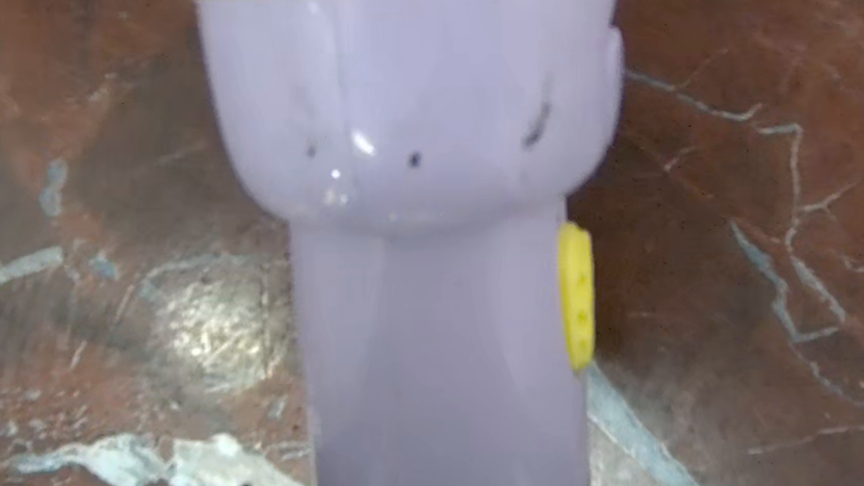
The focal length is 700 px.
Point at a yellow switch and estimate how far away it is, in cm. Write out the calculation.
Position in the image: (577, 246)
Edges: (573, 224), (581, 369)
Span in the image = √((581 − 573)² + (369 − 224)²) = 145 px
Physical span ≈ 1.6 cm
Distance = focal length × physical span ÷ span in the image = 700 × 1.6 ÷ 145 = 7.7 cm
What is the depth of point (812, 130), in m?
0.11
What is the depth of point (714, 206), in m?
0.11
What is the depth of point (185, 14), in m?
0.10
